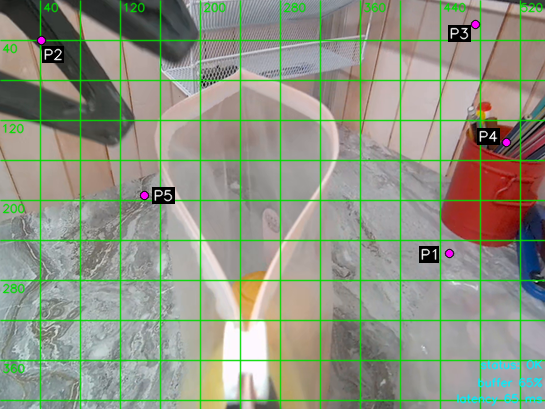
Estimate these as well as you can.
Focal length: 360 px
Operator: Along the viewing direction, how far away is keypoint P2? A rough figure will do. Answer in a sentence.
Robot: Relative to the camera, keypoint P2 sits at a depth of 11 centimetres.
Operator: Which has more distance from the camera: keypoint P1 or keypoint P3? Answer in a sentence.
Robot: Of the two, keypoint P3 and keypoint P1, the farther is keypoint P3.
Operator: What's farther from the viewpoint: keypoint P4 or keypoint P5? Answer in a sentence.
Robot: Of keypoint P4 and keypoint P5, the more distant from the viewpoint is keypoint P5.
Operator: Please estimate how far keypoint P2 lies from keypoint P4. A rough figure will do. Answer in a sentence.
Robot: The Euclidean distance from keypoint P2 to keypoint P4 measures 44 centimetres.
